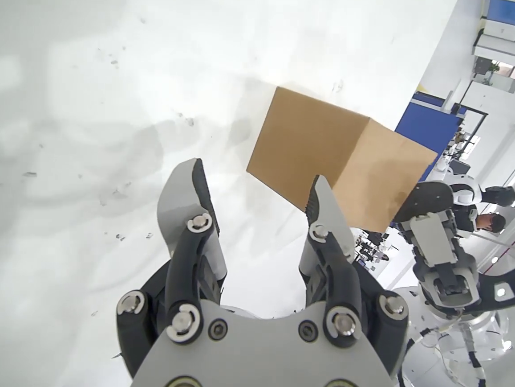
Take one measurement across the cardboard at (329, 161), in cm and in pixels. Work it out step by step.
True span ≈ 14.0 cm
Edges: (259, 135), (409, 191)
Span in pixels = sqrt((409 - 259)^2 + (191 - 135)^2) = 160 px
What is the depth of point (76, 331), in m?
0.149
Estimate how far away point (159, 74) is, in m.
0.109
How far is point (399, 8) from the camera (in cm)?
25.7
